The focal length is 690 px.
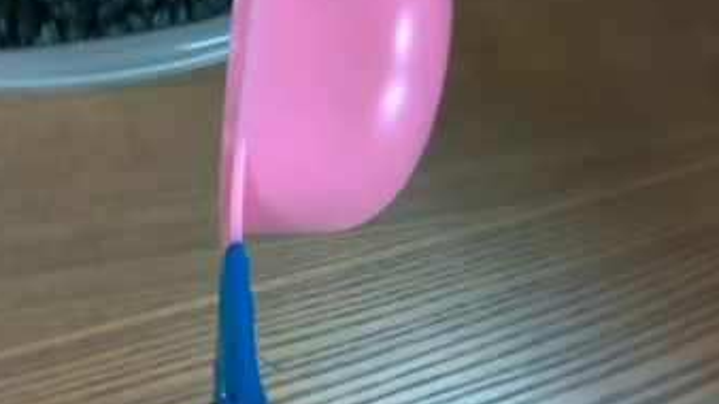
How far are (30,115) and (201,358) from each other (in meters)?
0.128

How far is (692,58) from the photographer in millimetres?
425

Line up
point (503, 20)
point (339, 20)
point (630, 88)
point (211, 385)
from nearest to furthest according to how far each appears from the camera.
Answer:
1. point (339, 20)
2. point (211, 385)
3. point (503, 20)
4. point (630, 88)

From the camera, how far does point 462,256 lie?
0.363 metres

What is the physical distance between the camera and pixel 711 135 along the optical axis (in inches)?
17.27

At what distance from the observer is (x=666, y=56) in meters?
0.416

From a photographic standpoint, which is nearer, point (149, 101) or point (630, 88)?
point (149, 101)

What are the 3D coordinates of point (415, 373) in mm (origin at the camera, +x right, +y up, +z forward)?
(27, -86, 356)

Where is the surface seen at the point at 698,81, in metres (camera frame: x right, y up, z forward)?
(0.193, 0.070, 0.430)

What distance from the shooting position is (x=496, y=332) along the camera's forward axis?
37.8 cm

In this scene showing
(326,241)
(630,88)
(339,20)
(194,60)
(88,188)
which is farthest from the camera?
(630,88)

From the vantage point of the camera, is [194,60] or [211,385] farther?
[211,385]

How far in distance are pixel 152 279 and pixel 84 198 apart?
4.5 cm

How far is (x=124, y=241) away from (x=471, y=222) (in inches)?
6.90

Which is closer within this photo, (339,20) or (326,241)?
(339,20)

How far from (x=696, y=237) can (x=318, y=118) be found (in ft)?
1.285

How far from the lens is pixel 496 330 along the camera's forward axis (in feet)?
1.240

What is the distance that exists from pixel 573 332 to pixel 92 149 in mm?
277

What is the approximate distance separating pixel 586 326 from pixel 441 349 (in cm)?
9.5

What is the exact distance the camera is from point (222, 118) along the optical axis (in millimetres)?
294

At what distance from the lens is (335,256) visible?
32.9 cm

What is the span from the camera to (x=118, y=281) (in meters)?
0.281

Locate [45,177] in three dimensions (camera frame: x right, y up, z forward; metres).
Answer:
(-0.127, 0.010, 0.263)
